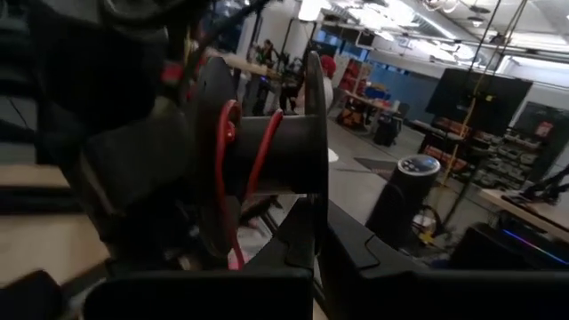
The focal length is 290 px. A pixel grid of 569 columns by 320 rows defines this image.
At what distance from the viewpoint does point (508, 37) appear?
432.6 centimetres

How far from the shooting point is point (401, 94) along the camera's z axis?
519.0cm

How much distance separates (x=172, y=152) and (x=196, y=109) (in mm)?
67

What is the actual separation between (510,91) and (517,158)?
297.1 cm

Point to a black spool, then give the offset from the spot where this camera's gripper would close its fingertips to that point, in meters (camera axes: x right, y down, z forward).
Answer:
[277, 152], offset (-0.014, -0.022, 0.001)

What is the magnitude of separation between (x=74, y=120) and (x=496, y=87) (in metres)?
2.549

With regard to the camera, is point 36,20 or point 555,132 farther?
point 555,132

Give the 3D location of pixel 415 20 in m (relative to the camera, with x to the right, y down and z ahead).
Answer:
(2.186, -2.401, 4.861)

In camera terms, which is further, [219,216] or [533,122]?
[533,122]

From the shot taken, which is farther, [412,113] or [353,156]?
[412,113]

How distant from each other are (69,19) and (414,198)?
94.5 centimetres

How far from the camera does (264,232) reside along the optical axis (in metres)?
0.643

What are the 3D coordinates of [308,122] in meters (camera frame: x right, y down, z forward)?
(0.008, -0.015, 0.112)

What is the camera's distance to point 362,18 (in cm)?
510.1

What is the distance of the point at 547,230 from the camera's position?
1717 millimetres

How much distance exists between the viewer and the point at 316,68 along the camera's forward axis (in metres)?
0.103

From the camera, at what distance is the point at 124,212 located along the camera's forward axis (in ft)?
0.518

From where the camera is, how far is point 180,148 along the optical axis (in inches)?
6.26
